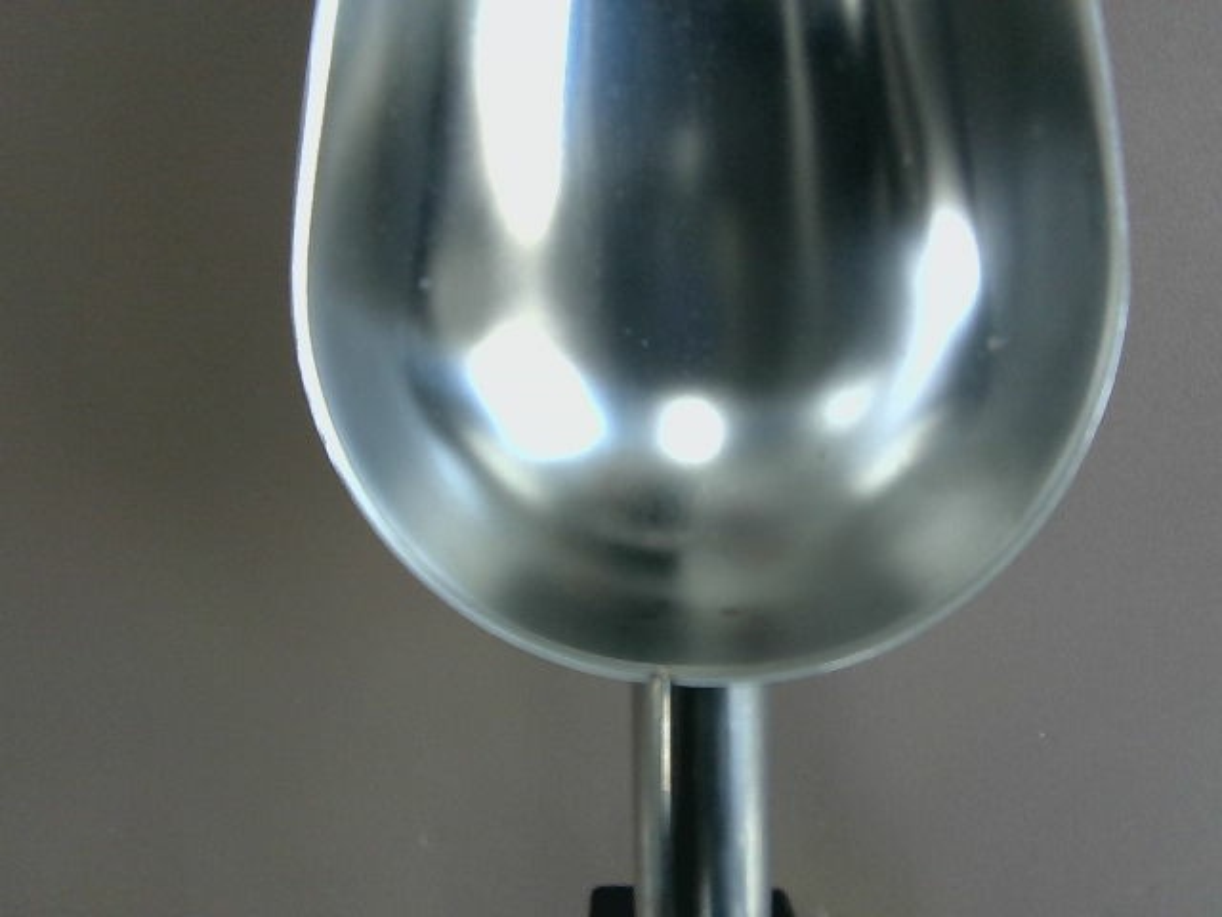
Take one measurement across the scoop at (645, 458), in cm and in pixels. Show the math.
True span: about 10.2 cm
Edge pixels: (331, 458), (1079, 458)
Span in pixels = 1079 - 331 = 748 px
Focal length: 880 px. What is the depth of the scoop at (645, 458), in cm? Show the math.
Distance = focal length * true span / span in pixels = 880 * 10.2 / 748 = 12.0 cm
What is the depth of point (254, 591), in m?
0.228
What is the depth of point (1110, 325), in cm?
12.7
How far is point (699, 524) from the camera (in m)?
0.119
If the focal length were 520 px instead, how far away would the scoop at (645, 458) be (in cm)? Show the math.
Distance = focal length * true span / span in pixels = 520 * 10.2 / 748 = 7.1 cm
